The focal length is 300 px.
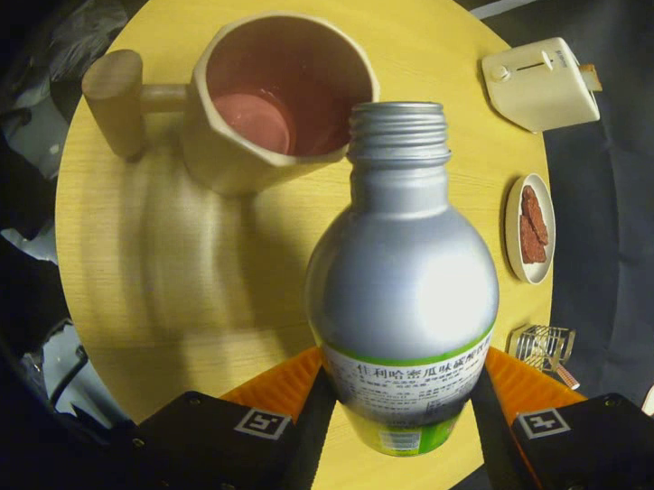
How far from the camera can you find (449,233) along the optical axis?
77 mm

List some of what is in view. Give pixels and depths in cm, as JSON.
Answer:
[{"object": "cup", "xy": [281, 100], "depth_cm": 22.5}, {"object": "small dish", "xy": [530, 228], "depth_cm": 39.8}, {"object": "worktop", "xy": [165, 274], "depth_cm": 21.3}, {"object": "bottle", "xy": [402, 282], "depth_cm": 7.3}]

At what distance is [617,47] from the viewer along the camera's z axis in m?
0.302

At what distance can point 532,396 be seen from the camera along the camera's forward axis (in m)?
0.076

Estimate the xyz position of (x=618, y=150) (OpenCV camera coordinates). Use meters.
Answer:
(0.673, -0.264, 0.411)

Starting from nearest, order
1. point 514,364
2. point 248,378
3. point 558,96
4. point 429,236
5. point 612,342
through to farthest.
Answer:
point 429,236
point 514,364
point 248,378
point 558,96
point 612,342

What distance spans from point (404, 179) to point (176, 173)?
0.215 m

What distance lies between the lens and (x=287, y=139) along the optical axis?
24.2cm

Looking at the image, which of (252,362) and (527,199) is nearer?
(252,362)

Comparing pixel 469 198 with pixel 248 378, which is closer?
pixel 248 378

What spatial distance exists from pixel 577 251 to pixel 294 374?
750 mm

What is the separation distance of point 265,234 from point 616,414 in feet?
0.851

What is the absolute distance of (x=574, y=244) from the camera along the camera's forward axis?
1.781 feet

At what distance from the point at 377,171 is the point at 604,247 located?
752mm

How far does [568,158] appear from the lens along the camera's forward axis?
52.8 cm

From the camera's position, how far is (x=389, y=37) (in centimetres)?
32.3

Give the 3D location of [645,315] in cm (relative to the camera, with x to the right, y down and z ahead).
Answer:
(73.8, 22.4, 37.7)

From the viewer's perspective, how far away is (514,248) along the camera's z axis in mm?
369
